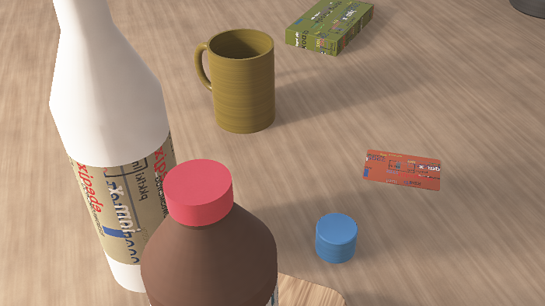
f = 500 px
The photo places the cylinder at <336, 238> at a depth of 452 mm.
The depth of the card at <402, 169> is 565 mm.
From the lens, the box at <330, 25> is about 797 mm away.
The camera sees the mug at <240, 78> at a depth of 573 mm.
